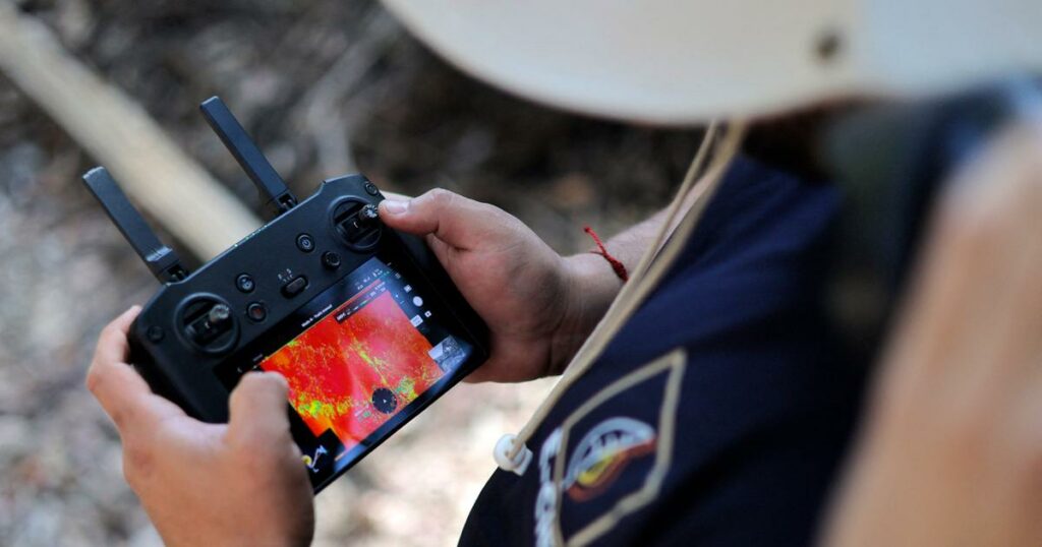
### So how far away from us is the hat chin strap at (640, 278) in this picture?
Depth: 78.9 cm.

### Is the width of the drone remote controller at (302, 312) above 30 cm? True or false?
false

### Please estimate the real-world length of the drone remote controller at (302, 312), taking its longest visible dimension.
I make the drone remote controller at (302, 312) about 24.9 cm.

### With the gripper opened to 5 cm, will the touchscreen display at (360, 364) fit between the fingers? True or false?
false

